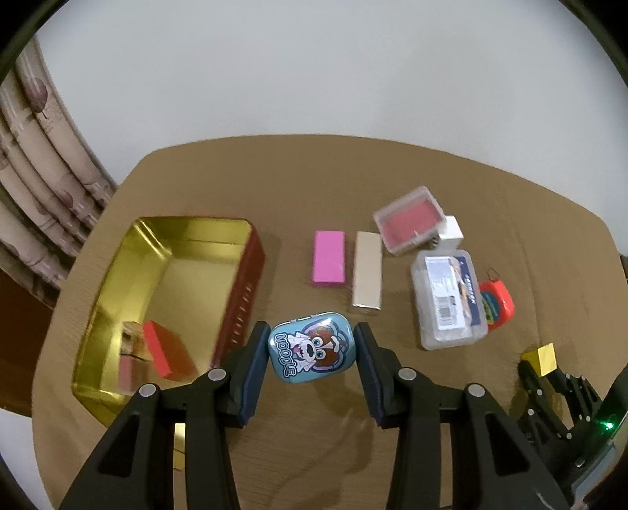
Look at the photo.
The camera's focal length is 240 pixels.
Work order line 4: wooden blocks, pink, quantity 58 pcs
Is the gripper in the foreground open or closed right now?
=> It's closed on a small light-blue tin with a cartoon dog on it.
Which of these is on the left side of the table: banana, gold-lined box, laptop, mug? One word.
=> Box
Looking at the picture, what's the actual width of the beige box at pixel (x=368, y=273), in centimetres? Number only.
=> 2.9
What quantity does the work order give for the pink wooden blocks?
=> The work order lists 58 pcs.
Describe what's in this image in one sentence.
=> Black gripper fingers hold a small cartoon tin over a brown-covered table with a gold-lined box, colored blocks and small plastic cases, while another black gripper with a yellow block shows at the right.
